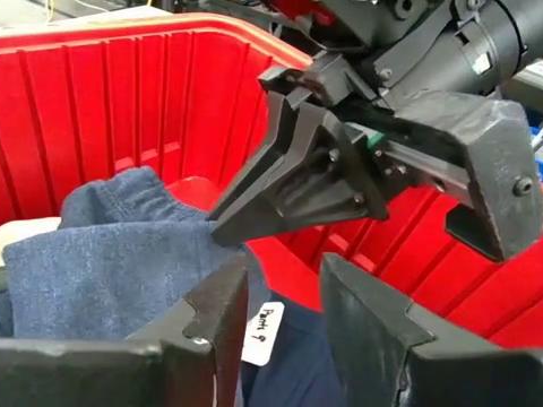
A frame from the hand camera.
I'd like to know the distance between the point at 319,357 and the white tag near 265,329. They're about 1.4 inches apart.
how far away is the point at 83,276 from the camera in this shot It's 7.1 inches away.
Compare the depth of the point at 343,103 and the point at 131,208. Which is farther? The point at 131,208 is further.
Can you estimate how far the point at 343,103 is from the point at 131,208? About 5.8 inches.
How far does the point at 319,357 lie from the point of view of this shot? I'd estimate 8.7 inches.
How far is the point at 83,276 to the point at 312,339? Roughly 5.5 inches in a straight line.
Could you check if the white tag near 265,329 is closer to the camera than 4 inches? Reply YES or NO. NO
